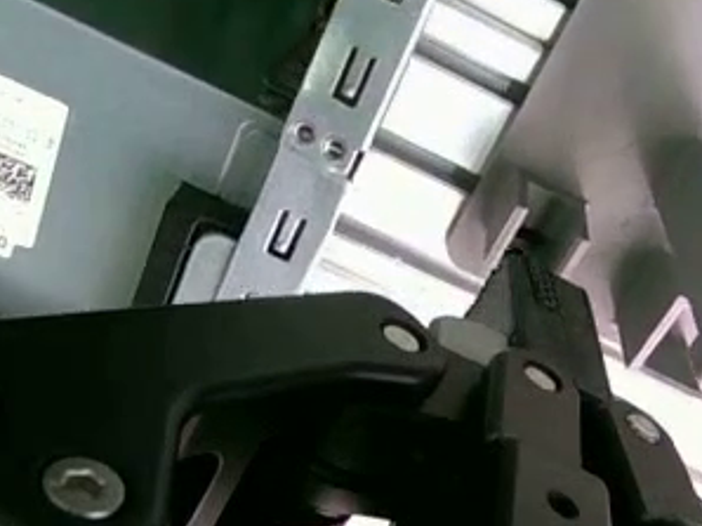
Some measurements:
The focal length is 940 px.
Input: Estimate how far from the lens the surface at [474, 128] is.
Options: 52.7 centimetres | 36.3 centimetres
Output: 36.3 centimetres
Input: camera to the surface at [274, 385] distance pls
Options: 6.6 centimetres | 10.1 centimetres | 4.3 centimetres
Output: 10.1 centimetres
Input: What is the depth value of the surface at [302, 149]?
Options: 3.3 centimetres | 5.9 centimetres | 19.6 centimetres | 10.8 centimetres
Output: 19.6 centimetres
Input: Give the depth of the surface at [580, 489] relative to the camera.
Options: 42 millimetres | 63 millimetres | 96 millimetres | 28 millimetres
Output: 96 millimetres
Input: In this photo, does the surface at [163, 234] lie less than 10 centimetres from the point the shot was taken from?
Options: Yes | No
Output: No
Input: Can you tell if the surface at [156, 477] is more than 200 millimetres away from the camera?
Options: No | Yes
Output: No
